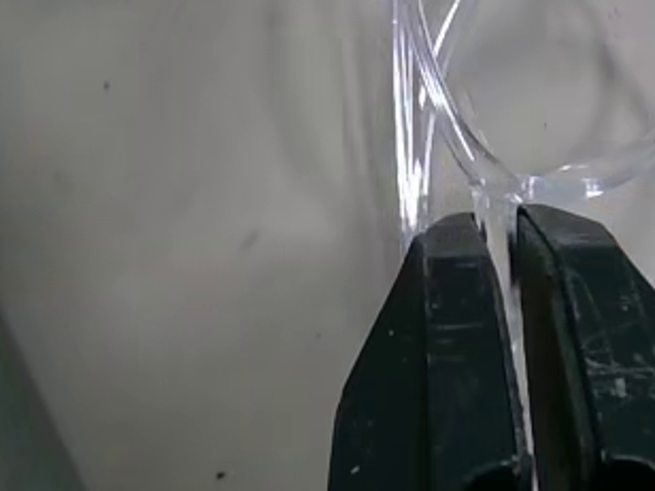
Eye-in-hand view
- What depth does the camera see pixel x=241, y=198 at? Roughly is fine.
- 14 cm
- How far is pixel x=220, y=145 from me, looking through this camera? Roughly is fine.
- 14 cm
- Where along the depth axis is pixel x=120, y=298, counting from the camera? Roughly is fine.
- 13 cm
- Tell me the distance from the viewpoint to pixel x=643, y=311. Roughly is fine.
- 7 cm
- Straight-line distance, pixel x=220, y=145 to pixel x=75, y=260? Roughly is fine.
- 3 cm
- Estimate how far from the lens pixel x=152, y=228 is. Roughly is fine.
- 14 cm
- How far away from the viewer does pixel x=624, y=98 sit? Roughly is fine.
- 13 cm
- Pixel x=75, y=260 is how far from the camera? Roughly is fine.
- 14 cm
